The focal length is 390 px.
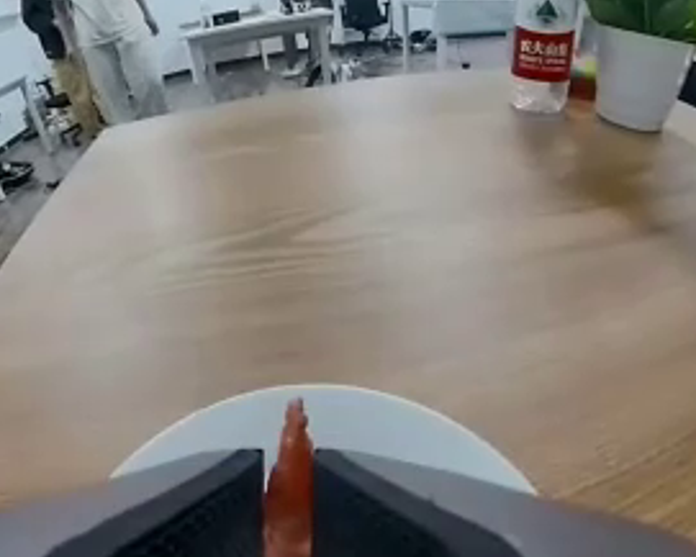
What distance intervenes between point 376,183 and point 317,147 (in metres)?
0.088

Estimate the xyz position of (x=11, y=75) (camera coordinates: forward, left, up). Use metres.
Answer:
(3.154, 3.828, 2.377)

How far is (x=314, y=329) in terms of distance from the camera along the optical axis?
0.573 feet

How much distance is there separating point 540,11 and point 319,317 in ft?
1.148

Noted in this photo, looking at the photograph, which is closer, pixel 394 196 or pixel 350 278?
pixel 350 278

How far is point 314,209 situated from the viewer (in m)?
0.253

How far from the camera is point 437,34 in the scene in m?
2.572

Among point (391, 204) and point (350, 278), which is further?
point (391, 204)

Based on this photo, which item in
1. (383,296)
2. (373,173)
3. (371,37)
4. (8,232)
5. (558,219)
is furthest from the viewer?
(371,37)

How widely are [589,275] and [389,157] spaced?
177 millimetres

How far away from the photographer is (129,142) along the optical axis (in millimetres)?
404

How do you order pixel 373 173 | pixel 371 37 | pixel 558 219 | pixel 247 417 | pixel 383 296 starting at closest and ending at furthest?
pixel 247 417
pixel 383 296
pixel 558 219
pixel 373 173
pixel 371 37

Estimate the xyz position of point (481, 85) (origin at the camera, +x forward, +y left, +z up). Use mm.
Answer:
(462, -176, 242)

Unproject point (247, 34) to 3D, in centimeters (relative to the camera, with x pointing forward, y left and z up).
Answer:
(198.1, 55.0, 143.2)

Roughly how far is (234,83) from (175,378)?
4649mm

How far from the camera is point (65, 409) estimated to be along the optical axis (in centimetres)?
14.0

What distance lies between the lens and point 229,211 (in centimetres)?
25.9

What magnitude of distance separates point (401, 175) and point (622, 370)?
7.53 inches

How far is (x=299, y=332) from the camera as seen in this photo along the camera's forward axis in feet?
0.569

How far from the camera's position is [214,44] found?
6.572ft

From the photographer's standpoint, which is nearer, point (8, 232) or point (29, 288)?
point (29, 288)

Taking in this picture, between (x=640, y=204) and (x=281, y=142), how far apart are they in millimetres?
297

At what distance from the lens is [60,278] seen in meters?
0.209
